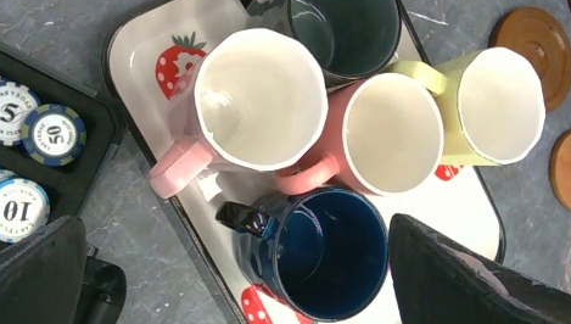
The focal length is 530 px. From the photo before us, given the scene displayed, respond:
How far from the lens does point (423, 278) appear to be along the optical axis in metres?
0.12

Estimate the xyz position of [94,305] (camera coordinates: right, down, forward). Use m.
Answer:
(-0.131, 0.098, 0.349)

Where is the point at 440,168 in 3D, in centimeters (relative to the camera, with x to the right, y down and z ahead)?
(14.1, 0.6, 50.0)

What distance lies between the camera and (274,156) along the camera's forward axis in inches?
12.67

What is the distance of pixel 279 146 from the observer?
1.094 feet

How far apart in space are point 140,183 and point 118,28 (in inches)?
4.48

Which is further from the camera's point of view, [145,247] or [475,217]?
[475,217]

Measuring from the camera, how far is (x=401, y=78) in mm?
359

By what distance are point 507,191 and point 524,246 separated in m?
0.06

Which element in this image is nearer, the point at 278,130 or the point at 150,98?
the point at 278,130

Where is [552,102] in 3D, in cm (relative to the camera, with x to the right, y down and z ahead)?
(27.3, -6.1, 56.5)

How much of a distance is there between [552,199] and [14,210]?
517mm

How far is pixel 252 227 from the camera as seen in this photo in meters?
0.34

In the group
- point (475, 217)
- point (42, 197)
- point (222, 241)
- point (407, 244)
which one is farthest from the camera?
point (475, 217)

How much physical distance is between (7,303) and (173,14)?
33.3cm

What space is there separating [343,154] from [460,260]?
0.23 meters

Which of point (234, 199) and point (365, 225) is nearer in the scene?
point (365, 225)

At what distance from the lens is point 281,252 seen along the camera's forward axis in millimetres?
429

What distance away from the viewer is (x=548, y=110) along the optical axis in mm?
562

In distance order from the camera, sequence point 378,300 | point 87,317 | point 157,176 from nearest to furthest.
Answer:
point 157,176, point 87,317, point 378,300

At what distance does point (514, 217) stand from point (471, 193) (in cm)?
6.9

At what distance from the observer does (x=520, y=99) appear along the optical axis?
408 millimetres

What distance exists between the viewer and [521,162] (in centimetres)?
55.6
